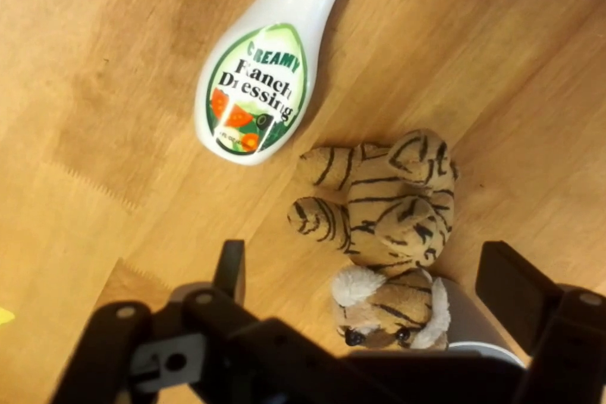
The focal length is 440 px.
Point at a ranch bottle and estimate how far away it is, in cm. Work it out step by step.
Position in the image: (260, 67)
Edges: (208, 57), (314, 84)
Apparent span = √((314 - 208)² + (84 - 57)²) = 109 px
Actual span ≈ 5.8 cm
Depth = focal length · actual span / apparent span = 440 · 5.8 / 109 = 23.4 cm
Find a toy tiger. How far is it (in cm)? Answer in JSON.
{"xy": [389, 228], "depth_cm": 21.8}
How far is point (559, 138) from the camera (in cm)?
27.2
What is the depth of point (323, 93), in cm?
27.1
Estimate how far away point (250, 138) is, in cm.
24.3
